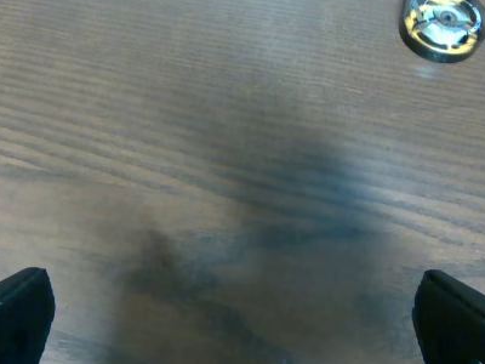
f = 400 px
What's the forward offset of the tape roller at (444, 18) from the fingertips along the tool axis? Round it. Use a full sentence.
The along-axis distance from the fingertips to the tape roller at (444, 18) works out to 7in.
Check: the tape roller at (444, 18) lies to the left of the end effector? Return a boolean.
false
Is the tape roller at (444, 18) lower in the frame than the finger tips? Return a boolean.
False.
